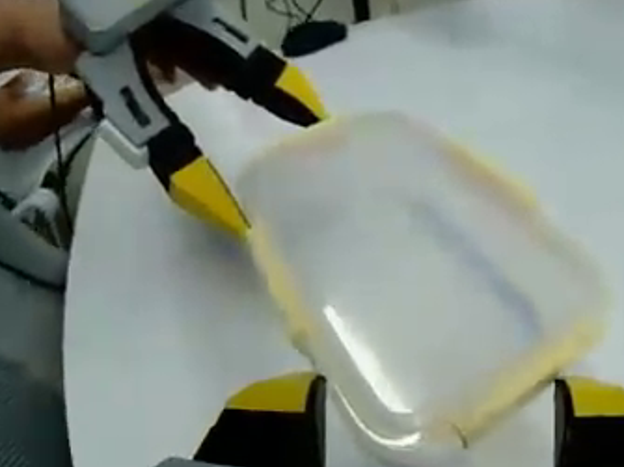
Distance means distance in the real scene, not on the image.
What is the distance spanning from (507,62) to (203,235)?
1.220 ft

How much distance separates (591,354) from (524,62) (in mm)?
358

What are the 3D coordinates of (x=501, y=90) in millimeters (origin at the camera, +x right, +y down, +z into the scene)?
(184, -145, 341)

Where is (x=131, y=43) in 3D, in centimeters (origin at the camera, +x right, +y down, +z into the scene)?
(-10.7, -9.7, 18.3)

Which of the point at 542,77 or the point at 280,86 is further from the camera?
the point at 542,77

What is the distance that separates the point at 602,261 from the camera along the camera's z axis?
0.617 ft

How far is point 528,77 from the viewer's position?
34.9 centimetres

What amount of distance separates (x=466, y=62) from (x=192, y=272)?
1.197 feet

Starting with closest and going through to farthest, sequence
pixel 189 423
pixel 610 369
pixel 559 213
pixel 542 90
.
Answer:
1. pixel 610 369
2. pixel 189 423
3. pixel 559 213
4. pixel 542 90

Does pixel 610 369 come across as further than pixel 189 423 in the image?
No

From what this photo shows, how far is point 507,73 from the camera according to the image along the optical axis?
0.362 meters

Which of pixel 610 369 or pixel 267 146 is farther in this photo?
pixel 267 146

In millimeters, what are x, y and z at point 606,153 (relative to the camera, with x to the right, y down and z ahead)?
(230, -64, 245)

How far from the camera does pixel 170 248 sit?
302 mm

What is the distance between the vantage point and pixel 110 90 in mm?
174

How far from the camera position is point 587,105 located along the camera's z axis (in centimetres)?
29.4

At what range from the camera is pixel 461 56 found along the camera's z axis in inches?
16.24

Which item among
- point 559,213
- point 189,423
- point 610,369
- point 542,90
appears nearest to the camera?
point 610,369

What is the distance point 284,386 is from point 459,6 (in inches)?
26.73

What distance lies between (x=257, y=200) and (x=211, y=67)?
0.291 feet

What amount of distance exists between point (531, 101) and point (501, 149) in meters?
0.090

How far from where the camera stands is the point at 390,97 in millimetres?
372

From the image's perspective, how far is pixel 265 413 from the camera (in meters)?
0.090
